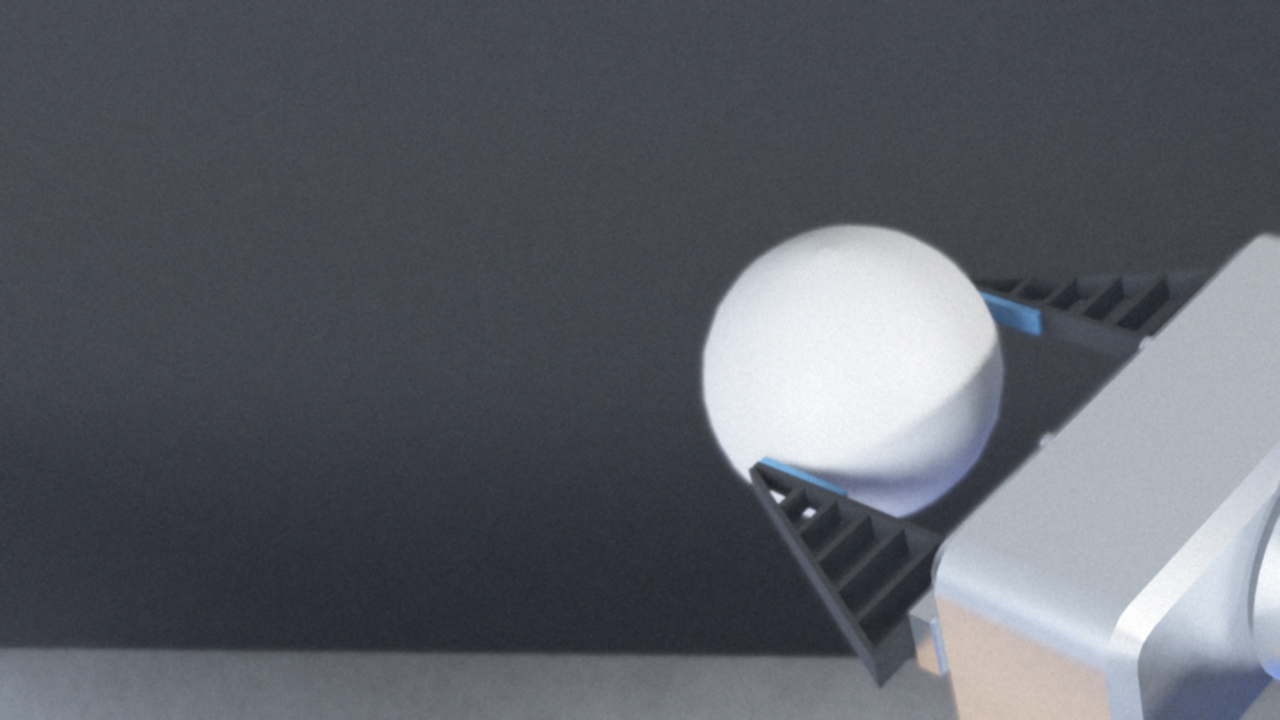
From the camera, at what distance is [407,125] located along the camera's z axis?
78.9 cm

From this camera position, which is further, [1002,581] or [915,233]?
[915,233]

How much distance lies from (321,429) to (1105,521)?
2.405 feet

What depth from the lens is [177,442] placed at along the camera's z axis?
1058 mm

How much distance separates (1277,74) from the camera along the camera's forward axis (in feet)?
2.480

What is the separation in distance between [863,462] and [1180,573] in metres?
0.091

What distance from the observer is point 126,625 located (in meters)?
1.317

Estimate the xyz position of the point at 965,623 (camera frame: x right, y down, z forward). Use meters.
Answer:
(0.059, 0.047, 0.358)

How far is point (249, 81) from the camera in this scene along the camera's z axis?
76.2 cm

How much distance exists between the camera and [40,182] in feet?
2.713

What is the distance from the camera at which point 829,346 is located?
41.5cm

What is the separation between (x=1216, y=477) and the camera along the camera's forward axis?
35.6 centimetres

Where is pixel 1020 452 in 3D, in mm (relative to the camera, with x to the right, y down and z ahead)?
(204, 50, 1066)

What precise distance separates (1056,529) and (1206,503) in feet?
0.087

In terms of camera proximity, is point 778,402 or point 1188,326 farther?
point 778,402

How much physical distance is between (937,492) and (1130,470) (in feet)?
0.252

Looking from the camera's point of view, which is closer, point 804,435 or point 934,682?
point 804,435

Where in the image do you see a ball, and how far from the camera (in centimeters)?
(856,366), 41.4 centimeters
